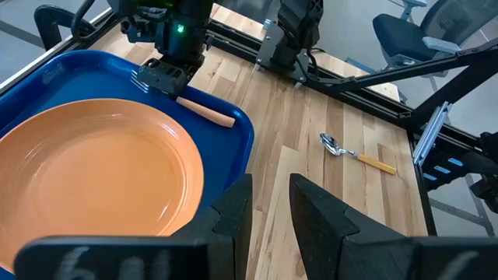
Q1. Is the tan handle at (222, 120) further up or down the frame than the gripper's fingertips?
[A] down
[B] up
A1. B

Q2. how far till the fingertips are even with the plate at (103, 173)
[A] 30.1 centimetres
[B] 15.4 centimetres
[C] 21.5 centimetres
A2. C

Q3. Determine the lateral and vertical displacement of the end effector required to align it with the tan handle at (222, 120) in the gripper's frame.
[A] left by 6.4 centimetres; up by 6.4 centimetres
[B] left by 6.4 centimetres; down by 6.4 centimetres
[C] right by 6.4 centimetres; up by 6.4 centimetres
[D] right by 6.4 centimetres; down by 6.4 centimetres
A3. B

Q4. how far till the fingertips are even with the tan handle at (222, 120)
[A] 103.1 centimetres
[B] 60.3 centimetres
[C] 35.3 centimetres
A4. C

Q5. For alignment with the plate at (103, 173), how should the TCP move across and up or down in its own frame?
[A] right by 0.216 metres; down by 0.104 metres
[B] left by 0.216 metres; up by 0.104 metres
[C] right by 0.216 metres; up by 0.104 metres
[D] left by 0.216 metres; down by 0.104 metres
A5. D

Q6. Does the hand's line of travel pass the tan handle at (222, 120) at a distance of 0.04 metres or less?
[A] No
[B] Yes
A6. A

